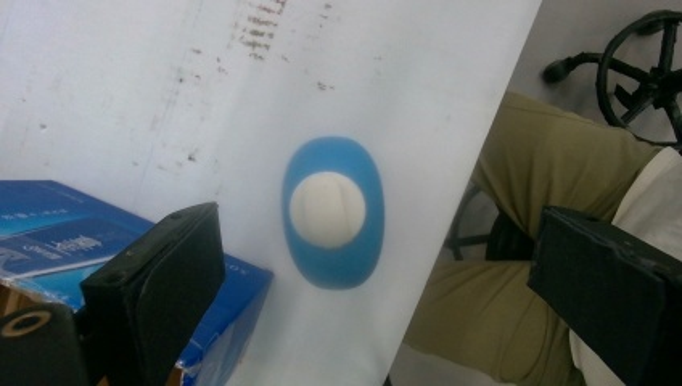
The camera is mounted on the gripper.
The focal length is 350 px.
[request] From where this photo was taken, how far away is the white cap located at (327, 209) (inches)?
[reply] 5.6
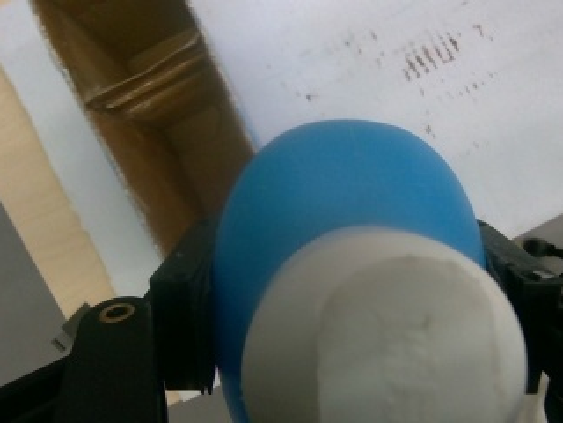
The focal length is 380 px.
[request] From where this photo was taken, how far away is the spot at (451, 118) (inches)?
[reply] 17.3
